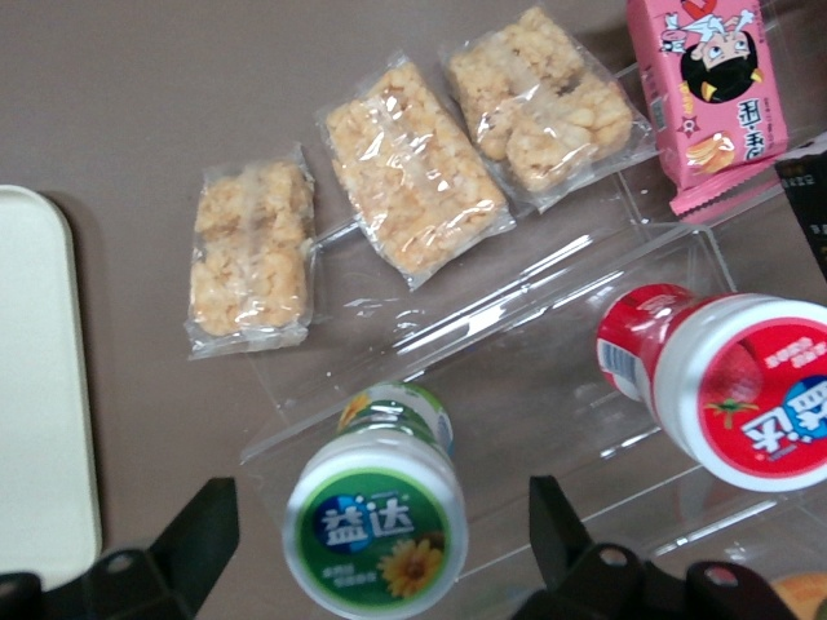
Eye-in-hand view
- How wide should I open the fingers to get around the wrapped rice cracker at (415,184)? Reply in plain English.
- Somewhere near 70 mm.
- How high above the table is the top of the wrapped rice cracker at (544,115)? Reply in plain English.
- It reaches 59 mm.
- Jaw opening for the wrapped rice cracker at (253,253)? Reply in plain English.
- I'd estimate 67 mm.
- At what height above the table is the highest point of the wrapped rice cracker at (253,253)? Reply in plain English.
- It reaches 57 mm.
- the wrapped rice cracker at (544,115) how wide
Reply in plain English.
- Looks like 72 mm.
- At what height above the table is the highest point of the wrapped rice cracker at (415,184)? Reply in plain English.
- It reaches 56 mm.
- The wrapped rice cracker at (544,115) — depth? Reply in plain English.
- 247 mm.
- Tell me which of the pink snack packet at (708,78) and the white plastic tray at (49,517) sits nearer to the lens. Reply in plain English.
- Looks like the pink snack packet.
